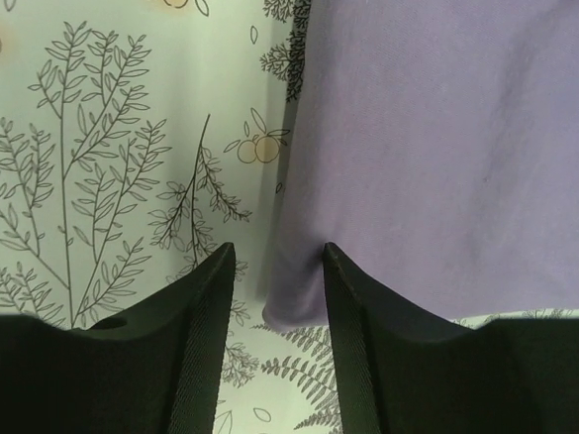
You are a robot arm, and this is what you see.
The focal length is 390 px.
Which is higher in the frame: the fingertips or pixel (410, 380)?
the fingertips
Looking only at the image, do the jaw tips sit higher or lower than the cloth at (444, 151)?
lower
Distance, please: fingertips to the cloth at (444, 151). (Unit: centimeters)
8.0 centimeters
